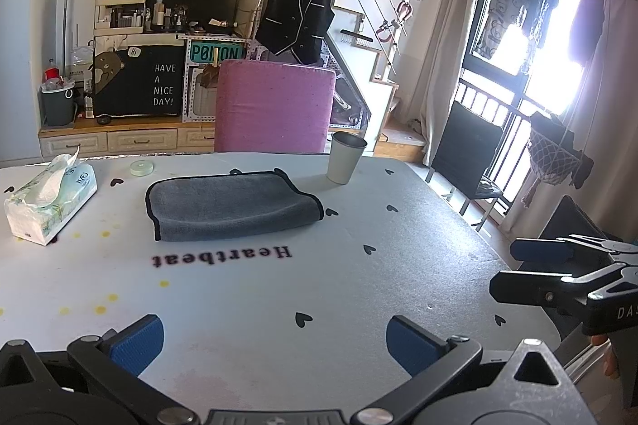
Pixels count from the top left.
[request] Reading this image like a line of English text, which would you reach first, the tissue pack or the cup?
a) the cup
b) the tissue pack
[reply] b
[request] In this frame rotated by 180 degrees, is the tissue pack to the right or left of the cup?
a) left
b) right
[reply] b
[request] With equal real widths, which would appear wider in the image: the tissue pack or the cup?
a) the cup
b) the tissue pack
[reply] b
